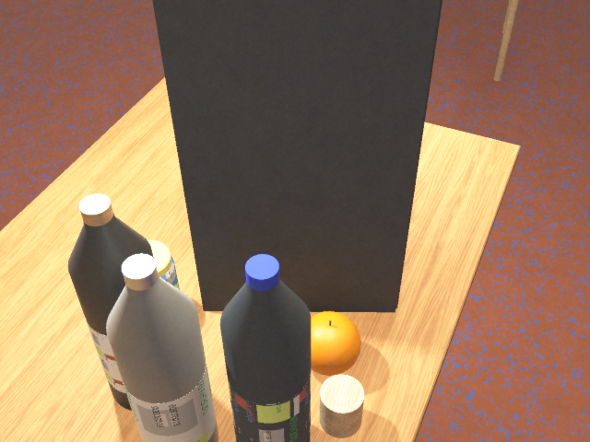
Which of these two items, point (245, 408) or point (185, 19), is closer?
point (185, 19)

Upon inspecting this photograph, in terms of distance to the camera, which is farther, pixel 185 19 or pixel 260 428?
pixel 260 428

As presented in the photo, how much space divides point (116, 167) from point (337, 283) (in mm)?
491

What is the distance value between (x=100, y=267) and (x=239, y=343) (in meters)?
0.17

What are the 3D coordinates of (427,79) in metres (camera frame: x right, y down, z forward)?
(0.134, -0.143, 0.705)

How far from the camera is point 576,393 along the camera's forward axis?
1731 mm

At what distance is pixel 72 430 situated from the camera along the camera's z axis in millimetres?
844

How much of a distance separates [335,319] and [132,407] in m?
0.27

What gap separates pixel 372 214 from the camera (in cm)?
83.7

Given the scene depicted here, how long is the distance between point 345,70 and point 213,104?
143 millimetres

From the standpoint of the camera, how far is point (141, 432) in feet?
2.50

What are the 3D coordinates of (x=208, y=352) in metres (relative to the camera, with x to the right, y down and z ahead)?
(-0.115, 0.175, 0.924)

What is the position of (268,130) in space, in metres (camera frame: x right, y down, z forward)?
(-0.028, -0.098, 0.753)

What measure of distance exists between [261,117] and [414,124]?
6.45 inches

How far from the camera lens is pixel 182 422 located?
0.73 m

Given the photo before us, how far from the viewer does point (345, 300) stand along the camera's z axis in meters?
0.95

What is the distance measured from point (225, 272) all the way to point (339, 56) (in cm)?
35.1

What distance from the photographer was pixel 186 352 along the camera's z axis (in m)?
0.66

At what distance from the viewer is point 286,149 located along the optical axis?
77.1 cm

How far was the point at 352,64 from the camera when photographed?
694 mm
